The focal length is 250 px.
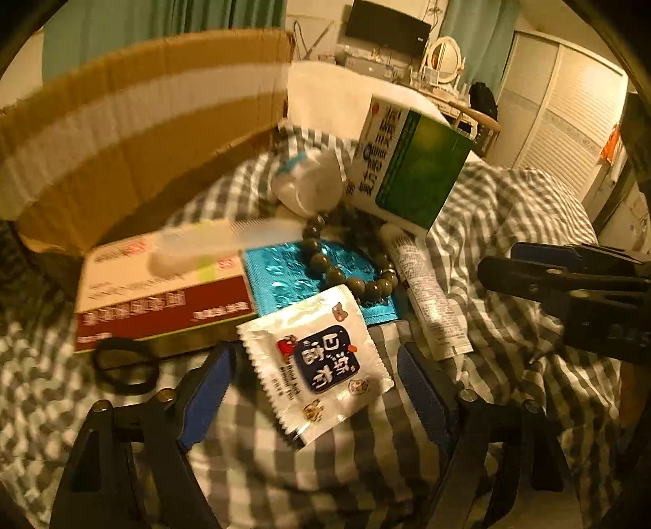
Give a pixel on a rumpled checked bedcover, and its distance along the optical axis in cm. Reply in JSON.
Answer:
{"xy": [509, 212], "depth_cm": 19.8}

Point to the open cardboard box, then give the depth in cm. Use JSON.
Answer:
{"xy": [134, 133], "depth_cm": 9.8}

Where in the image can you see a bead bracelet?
(349, 260)

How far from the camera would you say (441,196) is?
0.153 meters

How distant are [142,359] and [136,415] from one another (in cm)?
5.7

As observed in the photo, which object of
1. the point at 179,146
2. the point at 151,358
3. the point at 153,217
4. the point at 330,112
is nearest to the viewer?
the point at 151,358

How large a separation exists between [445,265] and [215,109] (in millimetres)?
220

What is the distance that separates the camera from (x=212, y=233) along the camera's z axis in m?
0.138

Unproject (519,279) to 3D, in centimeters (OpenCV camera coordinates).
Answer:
(10.1, 0.1, 9.4)

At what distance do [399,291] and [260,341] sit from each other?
0.323ft

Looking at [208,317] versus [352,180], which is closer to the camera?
[208,317]

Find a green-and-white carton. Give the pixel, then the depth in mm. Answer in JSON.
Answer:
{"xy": [407, 171], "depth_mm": 152}

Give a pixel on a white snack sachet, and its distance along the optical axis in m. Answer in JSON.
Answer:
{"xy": [322, 366], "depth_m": 0.112}

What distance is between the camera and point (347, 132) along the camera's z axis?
308mm

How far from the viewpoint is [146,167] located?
0.396 feet

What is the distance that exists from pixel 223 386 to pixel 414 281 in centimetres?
12.7

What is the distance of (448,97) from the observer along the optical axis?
1573 millimetres

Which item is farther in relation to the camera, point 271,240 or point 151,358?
point 271,240

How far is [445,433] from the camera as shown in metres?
0.060

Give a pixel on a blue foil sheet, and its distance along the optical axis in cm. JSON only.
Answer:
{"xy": [285, 277], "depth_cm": 13.4}

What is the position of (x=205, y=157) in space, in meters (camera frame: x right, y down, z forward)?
(-0.087, -0.095, 0.166)

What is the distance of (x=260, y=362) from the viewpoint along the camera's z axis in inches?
4.05

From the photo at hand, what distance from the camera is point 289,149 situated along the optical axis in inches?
9.31
